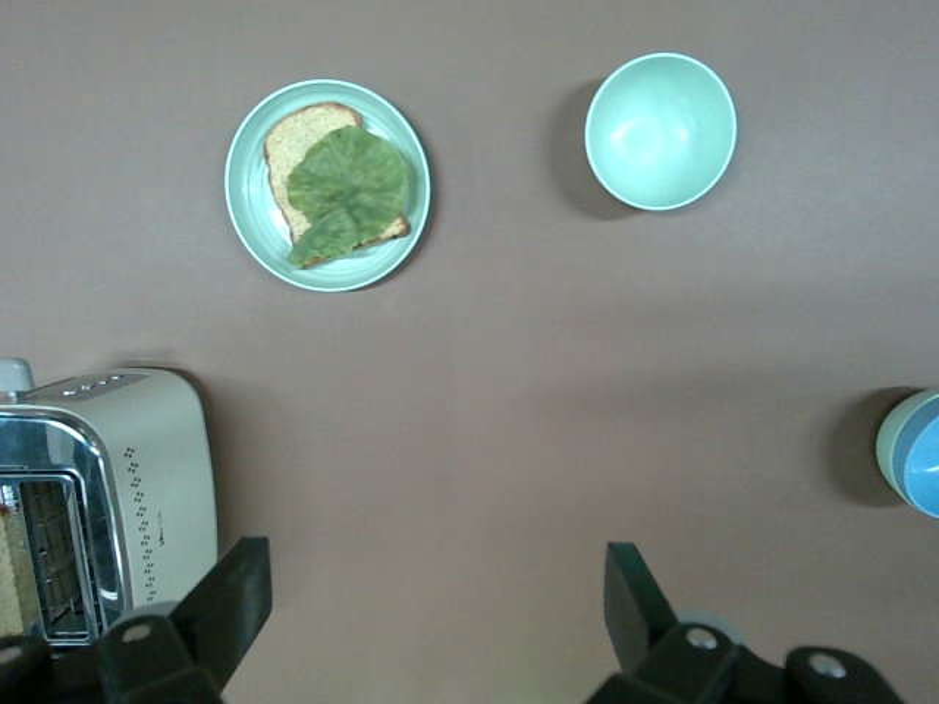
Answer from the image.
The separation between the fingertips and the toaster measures 41.1 centimetres.
